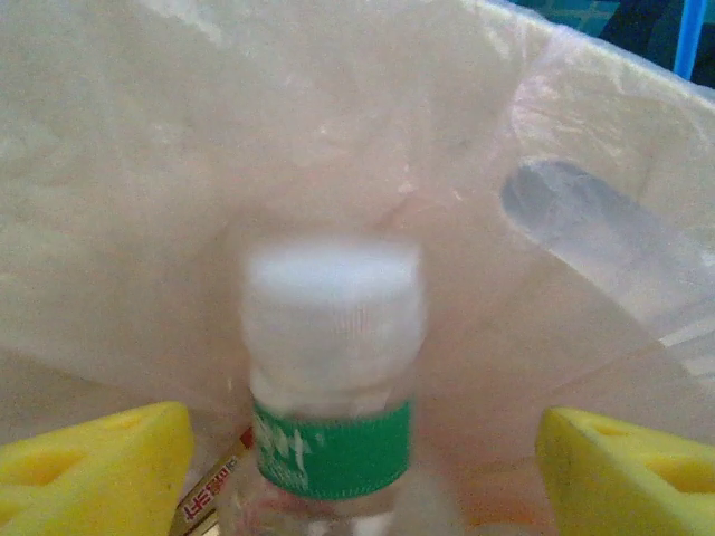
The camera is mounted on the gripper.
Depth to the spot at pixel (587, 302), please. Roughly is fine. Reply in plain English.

Looks like 0.13 meters.

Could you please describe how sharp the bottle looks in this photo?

The bottle looks blurry, especially around its cap.

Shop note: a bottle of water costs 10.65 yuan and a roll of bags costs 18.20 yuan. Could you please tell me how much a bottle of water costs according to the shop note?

A bottle of water costs 10.65 yuan.

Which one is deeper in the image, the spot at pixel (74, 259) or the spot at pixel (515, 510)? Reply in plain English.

My answer is the spot at pixel (515, 510).

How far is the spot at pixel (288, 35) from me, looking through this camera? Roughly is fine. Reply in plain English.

Roughly 0.10 meters from the viewpoint.

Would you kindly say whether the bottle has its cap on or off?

Cap on

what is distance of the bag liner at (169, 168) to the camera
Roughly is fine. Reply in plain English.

Somewhere near 0.12 meters.

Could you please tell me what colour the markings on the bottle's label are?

White

